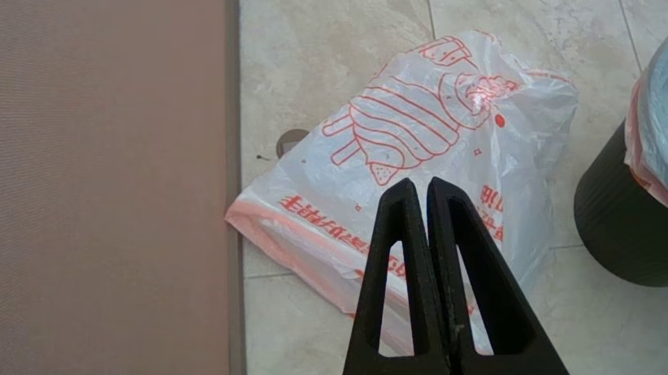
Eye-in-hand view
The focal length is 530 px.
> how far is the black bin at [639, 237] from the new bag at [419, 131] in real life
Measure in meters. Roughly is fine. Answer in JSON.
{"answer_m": 0.29}
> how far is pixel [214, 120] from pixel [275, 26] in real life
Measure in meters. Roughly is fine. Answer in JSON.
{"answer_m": 0.29}
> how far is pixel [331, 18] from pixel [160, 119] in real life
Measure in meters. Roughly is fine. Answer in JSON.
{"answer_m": 0.47}
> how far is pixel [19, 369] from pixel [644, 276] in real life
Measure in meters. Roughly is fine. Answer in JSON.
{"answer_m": 0.68}
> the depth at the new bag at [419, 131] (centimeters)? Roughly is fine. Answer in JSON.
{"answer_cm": 68}
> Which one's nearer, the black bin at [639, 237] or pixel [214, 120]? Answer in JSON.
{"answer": "black bin at [639, 237]"}
